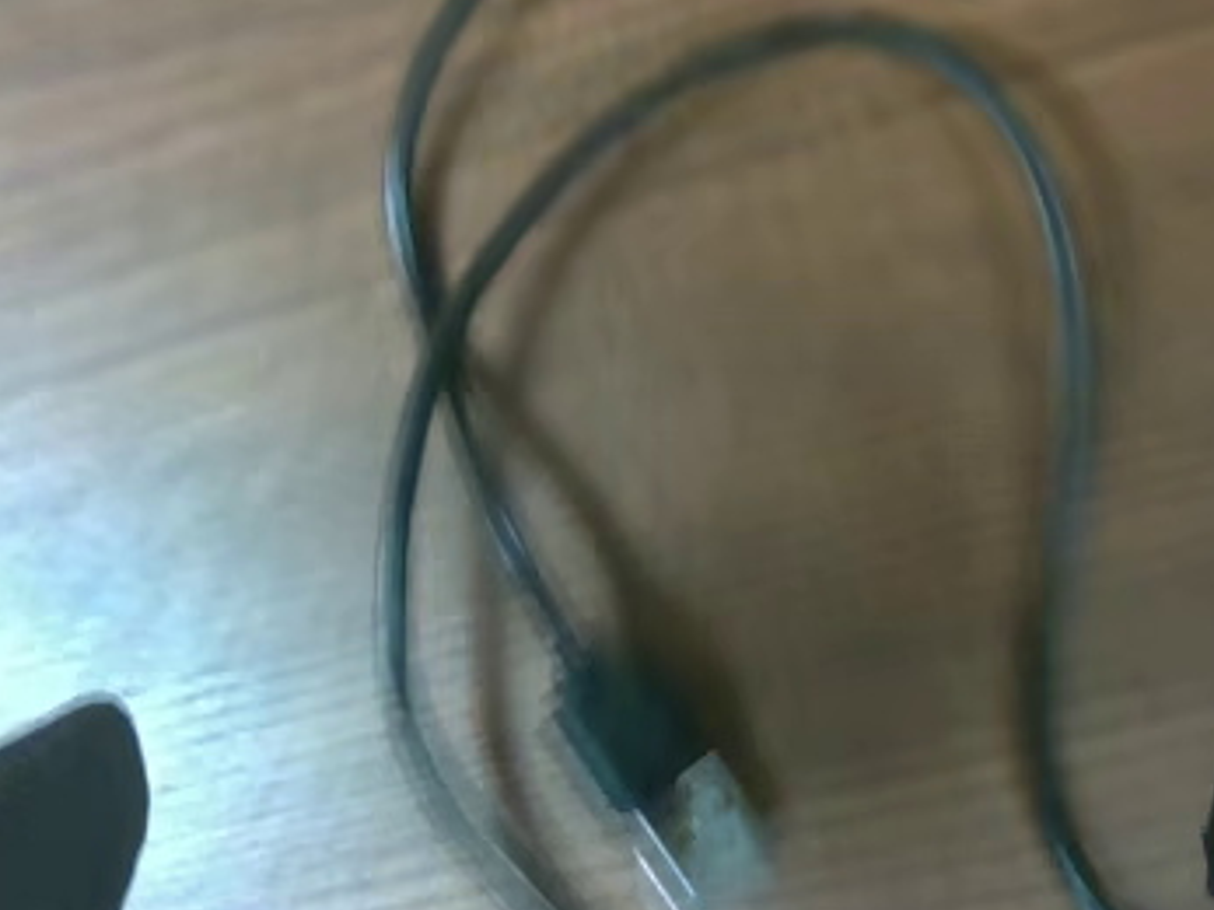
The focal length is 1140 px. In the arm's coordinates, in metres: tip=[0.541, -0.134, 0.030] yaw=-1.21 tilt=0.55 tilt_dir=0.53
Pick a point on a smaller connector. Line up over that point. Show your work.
Smaller connector: at (655, 768)
Spot straight below the gripper: (728, 688)
Gap right in the picture ≈ -0.007 m
Gap up in the picture ≈ -0.008 m
Picture right, in the arm's axes = (cos(yaw), sin(yaw)) = (cos(-1.21), sin(-1.21)) = (0.353, -0.936)
Picture up, in the arm's axes = (-sin(yaw), cos(yaw)) = (0.936, 0.353)
Move = gap right × picture right + gap up × picture up = -0.007 × (0.353, -0.936) + (-0.008) × (0.936, 0.353) = (-0.010, 0.004) m
Target = tip + move = (0.541, -0.134) + (-0.010, 0.004) = (0.531, -0.130) m
Distance to move = √((-0.010)² + 0.004²) = 0.011 m
Lined up already (within 0.02 m)? 0.011 < 0.02, so yes
